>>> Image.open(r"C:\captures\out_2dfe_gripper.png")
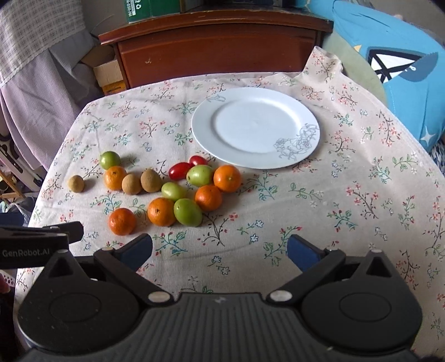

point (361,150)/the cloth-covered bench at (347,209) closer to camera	The cloth-covered bench at (347,209).
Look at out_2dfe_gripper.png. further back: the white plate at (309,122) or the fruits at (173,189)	The white plate.
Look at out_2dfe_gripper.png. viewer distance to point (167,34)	326 millimetres.
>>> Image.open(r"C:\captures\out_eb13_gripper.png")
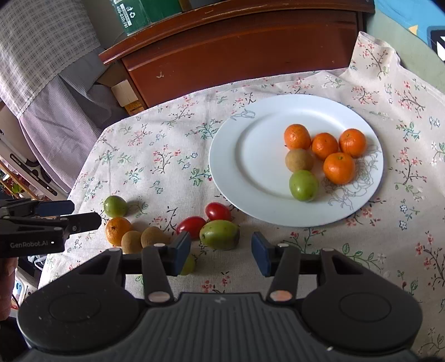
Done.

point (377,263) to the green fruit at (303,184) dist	99 millimetres.
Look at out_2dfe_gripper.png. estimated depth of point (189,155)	295 millimetres.
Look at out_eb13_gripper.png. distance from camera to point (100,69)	479 millimetres.
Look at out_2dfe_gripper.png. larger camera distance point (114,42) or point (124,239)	Point (114,42).
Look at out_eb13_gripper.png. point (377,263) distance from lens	128 millimetres.
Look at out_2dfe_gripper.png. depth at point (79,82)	453 millimetres.
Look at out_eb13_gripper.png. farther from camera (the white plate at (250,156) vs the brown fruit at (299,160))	The white plate.
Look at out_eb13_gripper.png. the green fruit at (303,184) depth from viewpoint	169 millimetres.
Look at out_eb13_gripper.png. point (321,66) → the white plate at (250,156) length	236 millimetres.
